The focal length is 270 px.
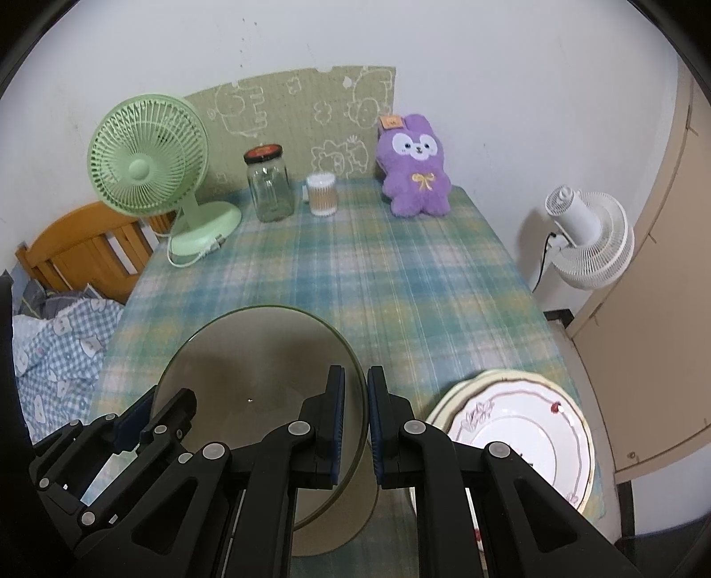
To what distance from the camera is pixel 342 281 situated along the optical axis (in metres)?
0.40

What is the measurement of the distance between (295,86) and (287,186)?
22.1cm

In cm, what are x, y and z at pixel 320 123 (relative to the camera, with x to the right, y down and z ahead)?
(-7.0, -37.7, 47.8)

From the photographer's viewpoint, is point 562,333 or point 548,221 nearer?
point 548,221

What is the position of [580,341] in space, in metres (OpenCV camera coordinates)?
(1.170, 0.191, 1.050)

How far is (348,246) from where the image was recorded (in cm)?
44.7

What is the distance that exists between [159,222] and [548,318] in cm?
167.8

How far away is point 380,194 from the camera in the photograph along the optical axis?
0.56 metres

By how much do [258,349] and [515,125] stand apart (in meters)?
0.71

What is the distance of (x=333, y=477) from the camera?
0.07m

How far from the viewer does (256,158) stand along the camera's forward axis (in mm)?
399

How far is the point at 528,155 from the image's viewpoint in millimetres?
530

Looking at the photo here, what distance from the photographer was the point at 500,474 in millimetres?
56

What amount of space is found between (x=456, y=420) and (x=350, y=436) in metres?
0.14

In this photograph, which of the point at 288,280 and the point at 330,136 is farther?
the point at 330,136

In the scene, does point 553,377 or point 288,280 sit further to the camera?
point 288,280

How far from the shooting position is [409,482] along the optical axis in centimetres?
6.7

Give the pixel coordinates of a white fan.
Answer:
(587, 236)
